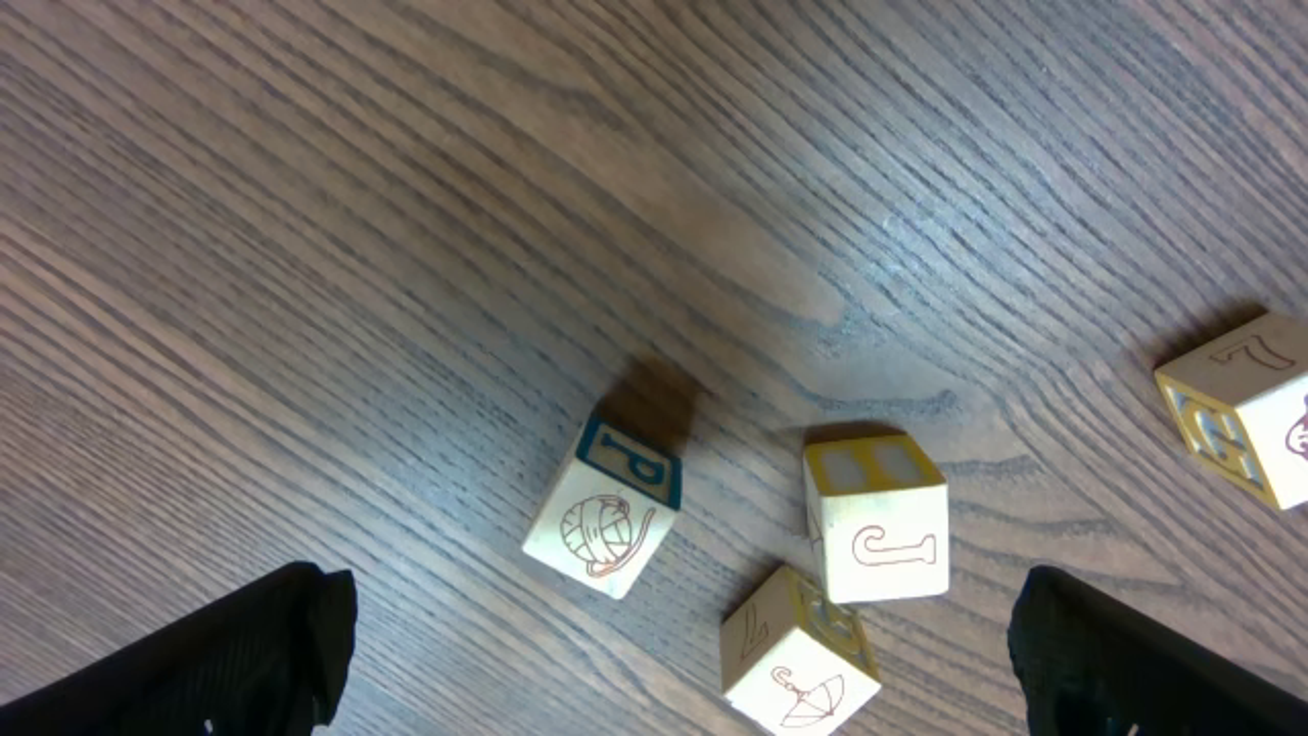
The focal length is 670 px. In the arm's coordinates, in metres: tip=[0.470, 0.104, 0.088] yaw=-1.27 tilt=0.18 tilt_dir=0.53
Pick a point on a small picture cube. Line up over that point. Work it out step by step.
Small picture cube: pixel (873, 481)
Spot straight below the gripper: (667, 397)
Gap right in the image: about 0.051 m
Gap up in the image: about -0.012 m
Image right, in the arm's axes = (cos(yaw), sin(yaw)) = (cos(-1.27), sin(-1.27)) = (0.296, -0.955)
Image up, in the arm's axes = (-sin(yaw), cos(yaw)) = (0.955, 0.296)
Move = gap right * image right + gap up * image up = 0.051 * (0.296, -0.955) + (-0.012) * (0.955, 0.296) = (0.004, -0.052) m
Goal = tip + move = (0.470, 0.104) + (0.004, -0.052) = (0.474, 0.052) m
Distance to move = sqrt(0.004^2 + (-0.052)^2) = 0.052 m
Lined up already (within 0.02 m)? 0.052 >= 0.02, so no
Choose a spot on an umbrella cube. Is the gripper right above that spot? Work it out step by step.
Umbrella cube: pixel (802, 683)
Spot straight below the gripper: (667, 397)
Gap right in the image: about 0.037 m
Gap up in the image: about -0.069 m
Image right, in the arm's axes = (cos(yaw), sin(yaw)) = (cos(-1.27), sin(-1.27)) = (0.296, -0.955)
Image up, in the arm's axes = (-sin(yaw), cos(yaw)) = (0.955, 0.296)
Move = gap right * image right + gap up * image up = 0.037 * (0.296, -0.955) + (-0.069) * (0.955, 0.296) = (-0.055, -0.056) m
Goal = tip + move = (0.470, 0.104) + (-0.055, -0.056) = (0.415, 0.048) m
Distance to move = sqrt((-0.055)^2 + (-0.056)^2) = 0.078 m
Lined up (within 0.02 m)? 0.078 >= 0.02, so no
